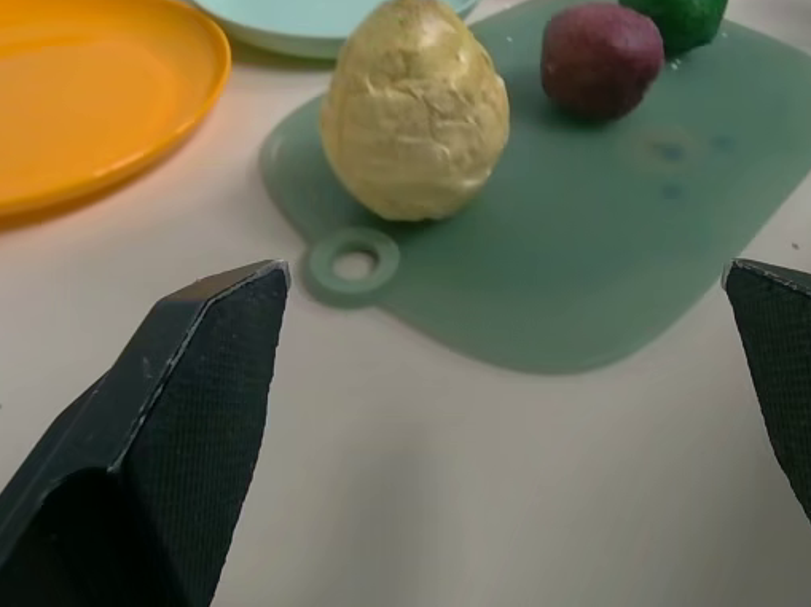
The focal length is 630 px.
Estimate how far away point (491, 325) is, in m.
0.225
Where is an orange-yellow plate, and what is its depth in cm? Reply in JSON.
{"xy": [72, 85], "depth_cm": 32.6}
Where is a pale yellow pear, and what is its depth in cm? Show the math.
Position in the image: (415, 109)
Opposite edges: (358, 200), (469, 31)
Size in the image = √((469 - 358)² + (200 - 31)²) = 202 px
Real size ≈ 7.3 cm
Depth = focal length × real size / size in the image = 630 × 7.3 / 202 = 22.8 cm
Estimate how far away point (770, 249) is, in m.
0.262
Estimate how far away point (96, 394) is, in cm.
6.2
